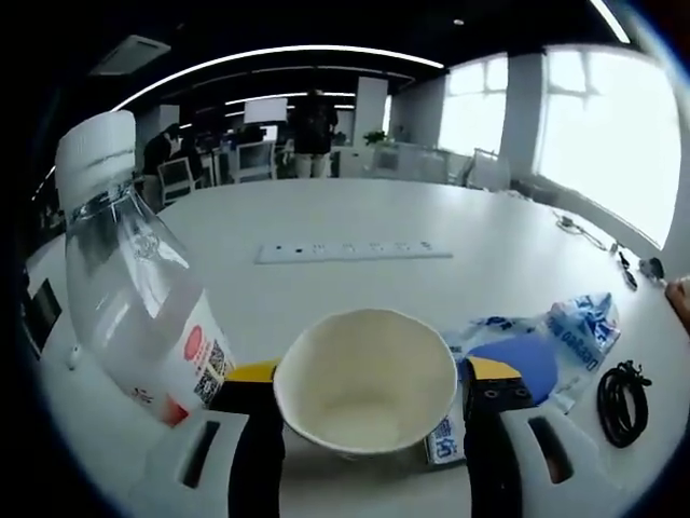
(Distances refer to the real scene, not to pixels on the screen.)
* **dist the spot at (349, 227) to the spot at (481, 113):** 141.3 inches
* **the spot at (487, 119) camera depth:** 98.2 inches
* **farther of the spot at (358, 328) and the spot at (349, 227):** the spot at (349, 227)
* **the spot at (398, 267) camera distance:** 11.9 inches
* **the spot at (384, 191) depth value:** 26.5 inches
